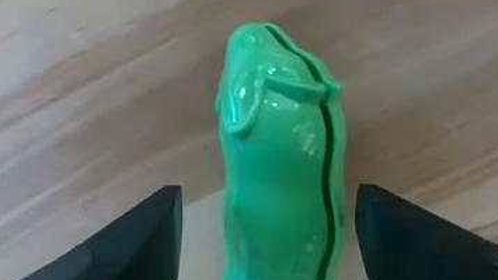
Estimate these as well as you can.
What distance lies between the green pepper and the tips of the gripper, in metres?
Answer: 0.003 meters
